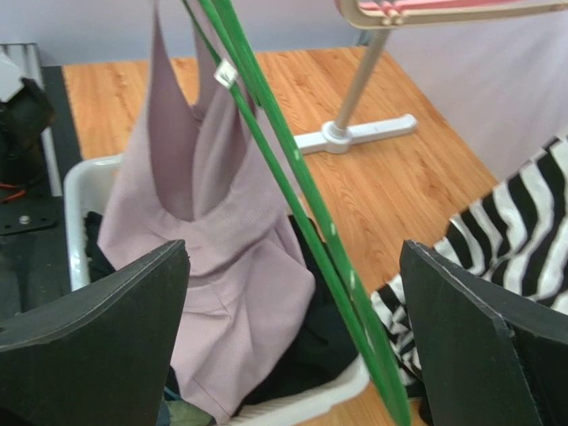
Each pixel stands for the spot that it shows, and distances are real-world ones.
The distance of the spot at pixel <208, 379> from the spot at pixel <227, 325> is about 50 mm.
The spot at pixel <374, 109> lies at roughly 878 mm from the camera.
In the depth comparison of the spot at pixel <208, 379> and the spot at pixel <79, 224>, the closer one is the spot at pixel <208, 379>.
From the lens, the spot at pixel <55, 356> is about 70 mm away.
